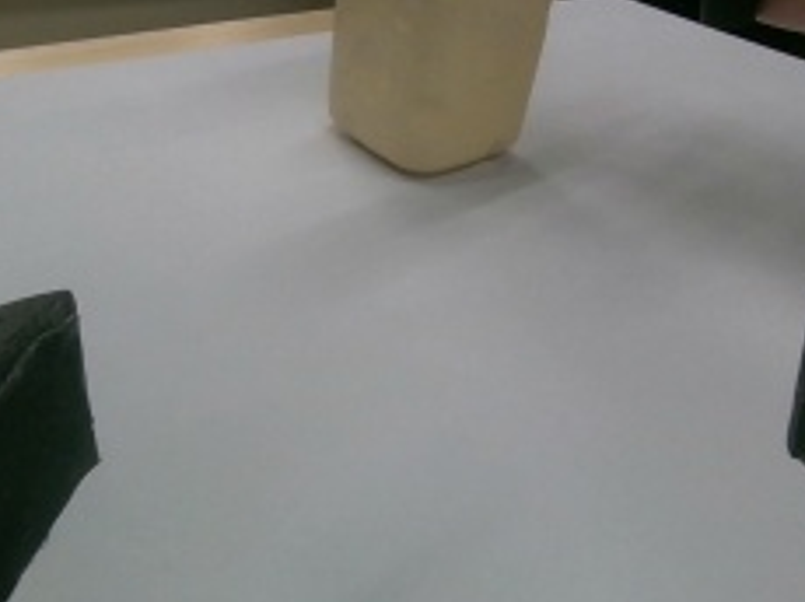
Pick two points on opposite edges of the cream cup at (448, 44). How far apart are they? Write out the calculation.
Actual size ~ 9.5 cm
Edges: (337, 24), (537, 61)
Apparent size = sqrt((537 - 337)**2 + (61 - 24)**2) = 203 px
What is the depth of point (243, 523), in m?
0.198
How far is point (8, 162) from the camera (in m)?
0.336
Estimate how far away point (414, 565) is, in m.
0.194
